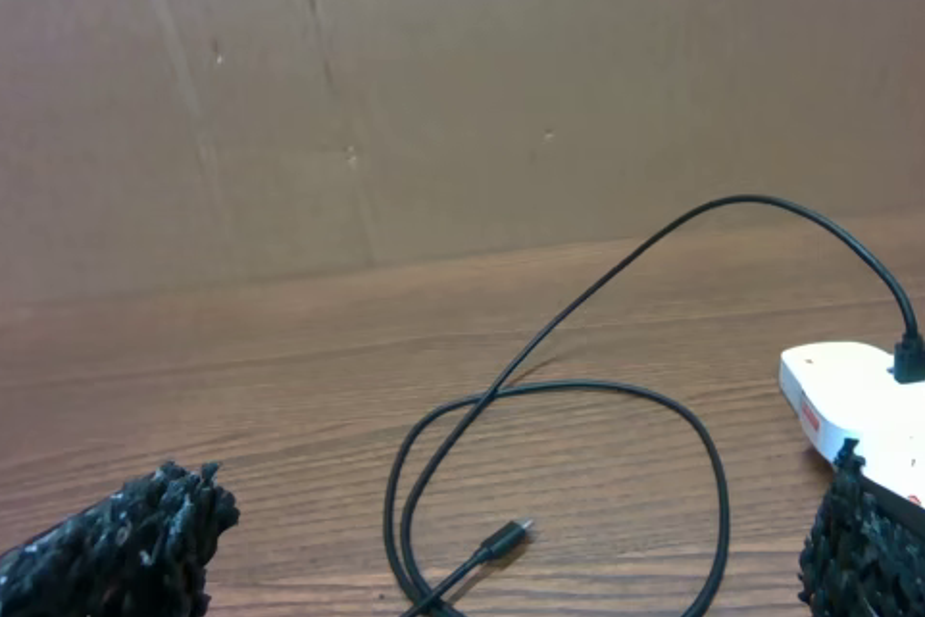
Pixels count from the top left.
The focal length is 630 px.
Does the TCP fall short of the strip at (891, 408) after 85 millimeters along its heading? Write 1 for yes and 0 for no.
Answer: 1
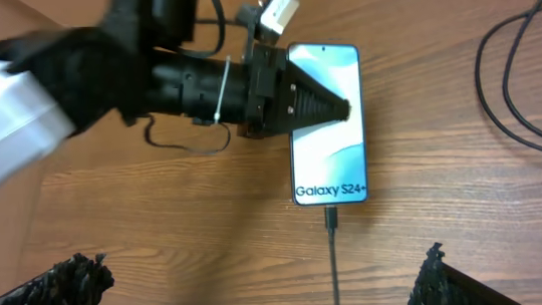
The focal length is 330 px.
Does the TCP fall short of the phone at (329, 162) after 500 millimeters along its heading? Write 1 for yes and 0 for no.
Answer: 0
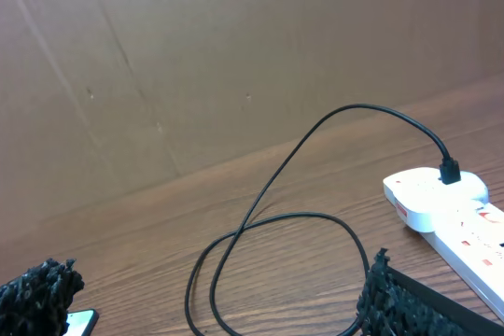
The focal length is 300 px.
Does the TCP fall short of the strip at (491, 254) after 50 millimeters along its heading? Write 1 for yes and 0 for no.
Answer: 1
